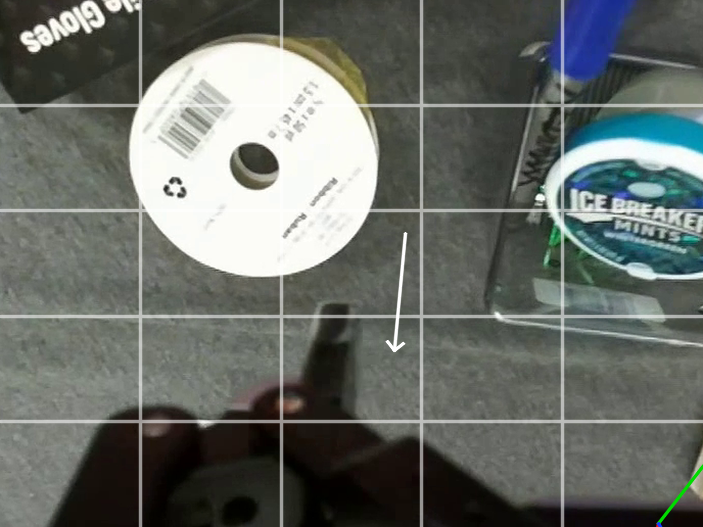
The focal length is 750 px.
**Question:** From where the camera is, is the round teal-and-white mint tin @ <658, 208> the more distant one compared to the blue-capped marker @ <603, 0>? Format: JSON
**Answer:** {"estimate": true}

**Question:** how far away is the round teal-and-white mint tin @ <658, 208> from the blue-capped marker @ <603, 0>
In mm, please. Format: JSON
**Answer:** {"estimate_mm": 80}

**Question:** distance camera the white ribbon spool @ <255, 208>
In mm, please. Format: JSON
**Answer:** {"estimate_mm": 322}

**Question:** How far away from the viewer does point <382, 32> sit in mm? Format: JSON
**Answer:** {"estimate_mm": 308}

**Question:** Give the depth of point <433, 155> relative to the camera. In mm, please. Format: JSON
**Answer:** {"estimate_mm": 328}

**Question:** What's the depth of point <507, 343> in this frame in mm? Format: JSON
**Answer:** {"estimate_mm": 365}

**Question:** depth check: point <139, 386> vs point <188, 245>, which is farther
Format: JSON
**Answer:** {"estimate": "point <139, 386>"}

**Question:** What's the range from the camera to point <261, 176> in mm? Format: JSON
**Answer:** {"estimate_mm": 333}

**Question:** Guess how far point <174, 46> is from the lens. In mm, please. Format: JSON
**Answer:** {"estimate_mm": 315}

